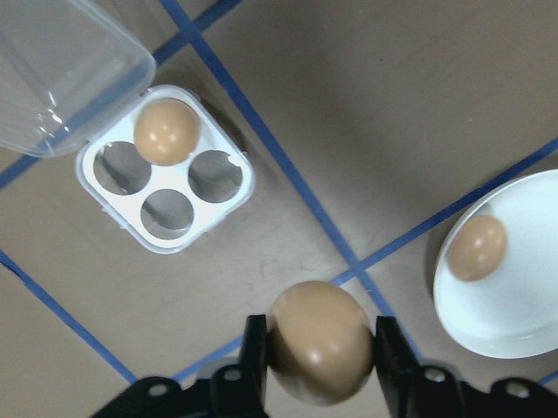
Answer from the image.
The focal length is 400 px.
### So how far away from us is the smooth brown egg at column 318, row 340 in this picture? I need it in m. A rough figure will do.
0.13 meters

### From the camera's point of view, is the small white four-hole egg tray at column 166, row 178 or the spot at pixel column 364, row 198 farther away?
the spot at pixel column 364, row 198

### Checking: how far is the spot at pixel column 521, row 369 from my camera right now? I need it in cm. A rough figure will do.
42 centimeters

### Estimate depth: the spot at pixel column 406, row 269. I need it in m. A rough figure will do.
0.36 meters

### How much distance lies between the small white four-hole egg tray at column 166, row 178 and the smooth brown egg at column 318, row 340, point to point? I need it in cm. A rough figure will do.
19 centimeters

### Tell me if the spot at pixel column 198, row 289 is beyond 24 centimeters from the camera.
yes

